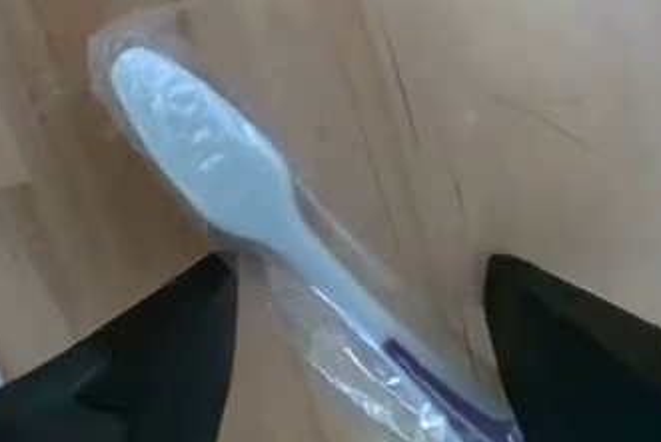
Operator: which way in the cam pic up or down so the jaws face the wrapped white toothbrush located at column 244, row 209
Robot: Up
Operator: Measure the sideways offset of the wrapped white toothbrush located at column 244, row 209 from the jaws. I need it in metres.
Robot: 0.020 m left
